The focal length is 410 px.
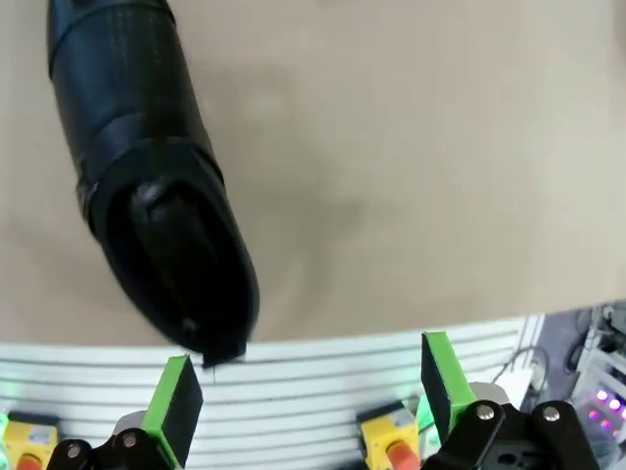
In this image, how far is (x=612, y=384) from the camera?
184.4cm

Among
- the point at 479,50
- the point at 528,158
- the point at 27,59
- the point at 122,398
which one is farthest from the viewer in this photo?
the point at 122,398

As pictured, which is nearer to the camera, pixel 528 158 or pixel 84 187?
pixel 84 187

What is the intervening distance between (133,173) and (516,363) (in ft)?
2.218

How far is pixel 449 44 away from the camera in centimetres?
29.5

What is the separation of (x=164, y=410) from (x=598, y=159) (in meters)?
0.470

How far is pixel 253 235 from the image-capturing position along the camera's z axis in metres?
0.296

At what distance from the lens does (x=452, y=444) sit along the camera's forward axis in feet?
0.267

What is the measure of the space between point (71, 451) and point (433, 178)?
0.999ft

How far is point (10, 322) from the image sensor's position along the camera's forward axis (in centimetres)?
25.8

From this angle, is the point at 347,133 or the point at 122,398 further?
the point at 122,398

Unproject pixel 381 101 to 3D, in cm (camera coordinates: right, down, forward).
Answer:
(5.1, -9.9, 29.4)

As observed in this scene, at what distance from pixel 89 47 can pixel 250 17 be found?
0.112 metres

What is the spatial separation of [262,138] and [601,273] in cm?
45.0

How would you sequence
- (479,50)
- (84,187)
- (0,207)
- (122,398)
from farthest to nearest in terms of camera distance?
(122,398)
(479,50)
(0,207)
(84,187)

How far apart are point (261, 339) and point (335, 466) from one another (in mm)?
392

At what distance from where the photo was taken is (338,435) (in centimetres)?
56.5

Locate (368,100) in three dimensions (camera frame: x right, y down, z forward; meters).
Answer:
(0.041, -0.098, 0.290)

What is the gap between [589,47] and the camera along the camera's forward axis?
0.336 m

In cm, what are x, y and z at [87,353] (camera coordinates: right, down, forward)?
(-26.4, 13.9, 42.2)

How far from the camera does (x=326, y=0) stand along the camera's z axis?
0.260 metres

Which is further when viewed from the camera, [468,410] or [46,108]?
[46,108]

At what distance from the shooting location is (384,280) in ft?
1.111
